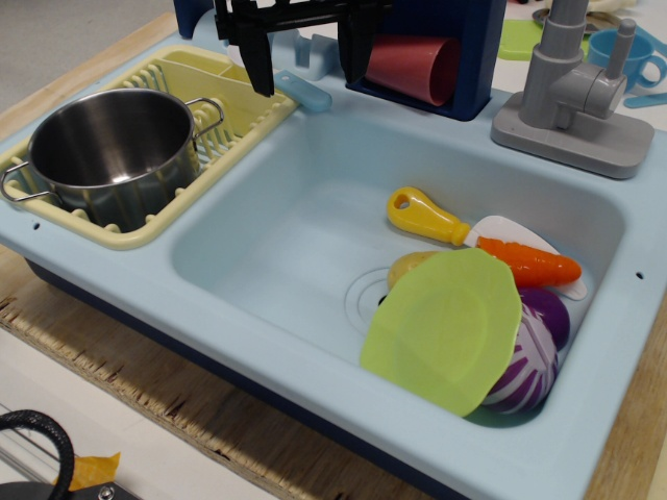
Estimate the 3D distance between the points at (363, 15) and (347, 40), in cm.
2.3
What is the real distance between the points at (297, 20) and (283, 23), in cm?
0.8
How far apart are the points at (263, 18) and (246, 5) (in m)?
0.016
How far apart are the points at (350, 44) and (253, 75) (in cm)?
6.1
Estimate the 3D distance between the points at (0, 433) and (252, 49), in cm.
23.8
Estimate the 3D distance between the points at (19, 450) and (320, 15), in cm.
27.5
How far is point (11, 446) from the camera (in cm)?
27.4
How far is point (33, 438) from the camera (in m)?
0.277
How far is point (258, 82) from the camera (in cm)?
38.9
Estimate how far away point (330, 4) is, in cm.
37.1
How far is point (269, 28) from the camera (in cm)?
37.0
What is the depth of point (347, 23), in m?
0.371
